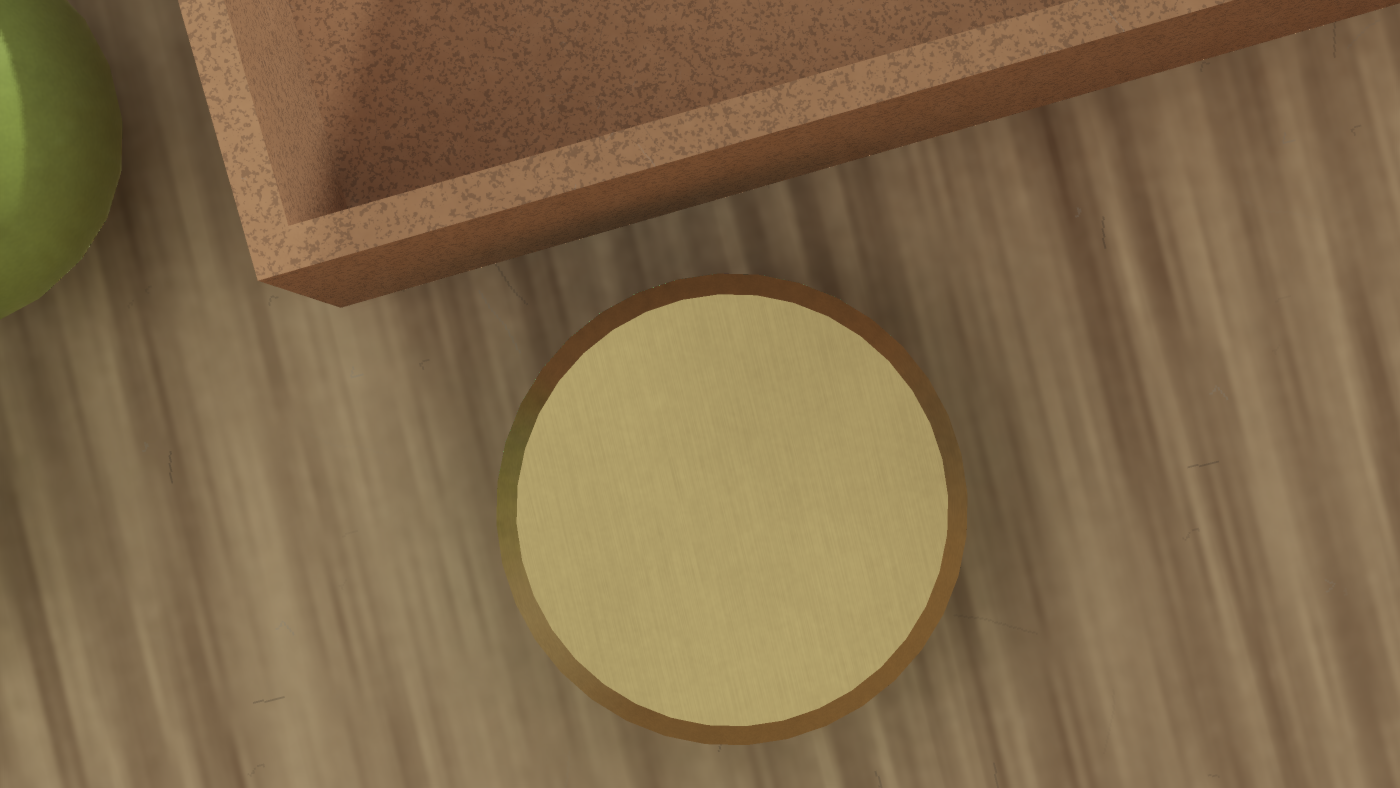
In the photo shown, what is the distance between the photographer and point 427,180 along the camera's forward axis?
396mm

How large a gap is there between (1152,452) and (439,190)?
156 millimetres

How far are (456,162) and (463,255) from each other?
0.033 metres

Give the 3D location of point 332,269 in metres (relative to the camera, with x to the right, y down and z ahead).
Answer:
(-0.061, -0.021, 0.336)

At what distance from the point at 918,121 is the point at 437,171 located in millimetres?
95

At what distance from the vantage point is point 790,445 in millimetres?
363

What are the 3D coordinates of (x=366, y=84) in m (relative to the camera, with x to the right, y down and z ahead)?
(-0.065, -0.060, 0.396)

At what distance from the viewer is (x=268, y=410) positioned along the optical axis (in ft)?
1.306

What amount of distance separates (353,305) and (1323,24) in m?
0.197

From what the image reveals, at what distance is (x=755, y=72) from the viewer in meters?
0.396

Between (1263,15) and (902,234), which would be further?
(902,234)

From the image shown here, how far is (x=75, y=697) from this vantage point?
1.303 ft

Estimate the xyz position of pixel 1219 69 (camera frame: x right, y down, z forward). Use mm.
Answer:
(102, -64, 399)

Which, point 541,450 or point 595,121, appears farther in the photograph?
point 595,121

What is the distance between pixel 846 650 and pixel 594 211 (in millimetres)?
90

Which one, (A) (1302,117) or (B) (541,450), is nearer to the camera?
(B) (541,450)

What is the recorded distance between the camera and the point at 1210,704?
15.65 inches

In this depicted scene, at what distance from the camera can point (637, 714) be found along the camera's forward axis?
36.4 cm

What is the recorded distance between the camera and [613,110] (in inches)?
15.59

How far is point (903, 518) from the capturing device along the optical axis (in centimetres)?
36.3

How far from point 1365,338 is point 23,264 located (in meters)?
0.252
